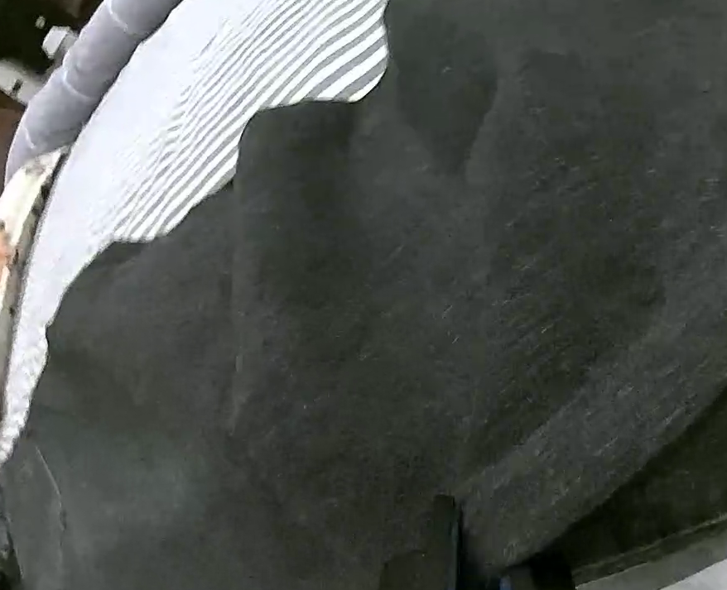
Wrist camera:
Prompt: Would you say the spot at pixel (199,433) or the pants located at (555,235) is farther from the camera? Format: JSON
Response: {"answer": "spot at pixel (199,433)"}

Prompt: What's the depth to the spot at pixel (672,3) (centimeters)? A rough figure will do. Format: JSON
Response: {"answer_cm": 12}

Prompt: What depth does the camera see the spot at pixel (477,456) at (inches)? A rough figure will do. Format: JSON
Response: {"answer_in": 4}

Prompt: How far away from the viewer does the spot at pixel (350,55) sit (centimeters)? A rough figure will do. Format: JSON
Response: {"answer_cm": 23}

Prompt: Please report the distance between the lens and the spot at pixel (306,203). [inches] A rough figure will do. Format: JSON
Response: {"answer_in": 7}

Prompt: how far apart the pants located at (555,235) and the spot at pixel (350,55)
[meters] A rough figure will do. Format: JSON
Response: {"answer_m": 0.16}

